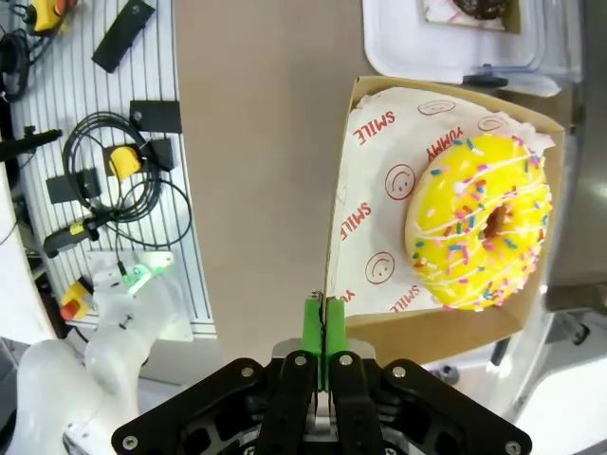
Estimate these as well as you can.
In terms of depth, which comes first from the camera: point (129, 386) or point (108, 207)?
point (129, 386)
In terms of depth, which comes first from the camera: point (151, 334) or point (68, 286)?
point (151, 334)
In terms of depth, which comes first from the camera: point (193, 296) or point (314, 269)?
point (314, 269)
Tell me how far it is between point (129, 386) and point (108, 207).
36.8 cm
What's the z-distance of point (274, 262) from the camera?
52.3 cm
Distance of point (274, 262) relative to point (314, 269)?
6.2 cm
